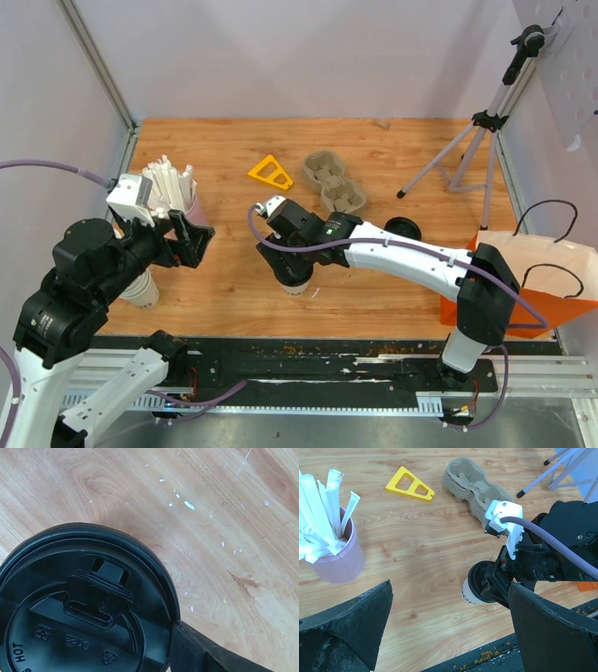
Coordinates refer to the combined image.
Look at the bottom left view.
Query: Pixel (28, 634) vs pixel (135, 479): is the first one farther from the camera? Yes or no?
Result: no
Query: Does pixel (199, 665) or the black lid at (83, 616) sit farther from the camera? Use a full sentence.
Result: Between pixel (199, 665) and the black lid at (83, 616), the more distant from the lens is the black lid at (83, 616).
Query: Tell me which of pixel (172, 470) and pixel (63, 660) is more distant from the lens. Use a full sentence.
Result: Between pixel (172, 470) and pixel (63, 660), the one lying at greater depth is pixel (172, 470).
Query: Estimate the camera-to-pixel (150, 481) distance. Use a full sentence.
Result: Looking through the camera, pixel (150, 481) is about 24.7 centimeters away.
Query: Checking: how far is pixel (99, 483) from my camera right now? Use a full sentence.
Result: The estimated depth of pixel (99, 483) from the camera is 24.3 centimeters.
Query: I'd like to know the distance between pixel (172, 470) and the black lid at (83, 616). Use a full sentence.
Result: The straight-line distance between pixel (172, 470) and the black lid at (83, 616) is 14.4 centimeters.
